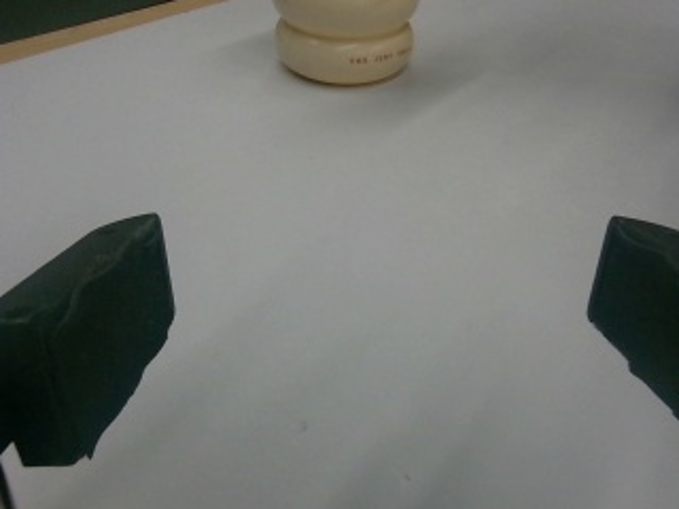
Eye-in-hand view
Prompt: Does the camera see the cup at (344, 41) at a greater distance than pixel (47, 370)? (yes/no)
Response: Yes.

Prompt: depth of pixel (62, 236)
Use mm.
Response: The depth is 219 mm.

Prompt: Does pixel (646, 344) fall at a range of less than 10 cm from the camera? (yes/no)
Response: Yes.

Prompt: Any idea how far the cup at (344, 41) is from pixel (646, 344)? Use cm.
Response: They're about 28.1 cm apart.

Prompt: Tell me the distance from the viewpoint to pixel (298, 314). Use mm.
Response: 188 mm or so.

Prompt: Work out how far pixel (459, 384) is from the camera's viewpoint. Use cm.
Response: Pixel (459, 384) sits about 16.7 cm away.

